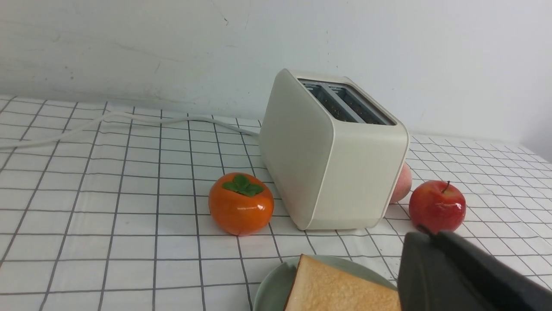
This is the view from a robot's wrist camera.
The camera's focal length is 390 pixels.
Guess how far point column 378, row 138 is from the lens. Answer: approx. 454 millimetres
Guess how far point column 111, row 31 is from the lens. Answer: approx. 686 millimetres
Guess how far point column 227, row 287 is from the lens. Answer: approx. 423 millimetres
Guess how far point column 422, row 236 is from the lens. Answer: approx. 110 millimetres
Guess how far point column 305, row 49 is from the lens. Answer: approx. 780 millimetres
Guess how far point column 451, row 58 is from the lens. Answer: approx. 867 millimetres
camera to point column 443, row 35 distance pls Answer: approx. 832 millimetres
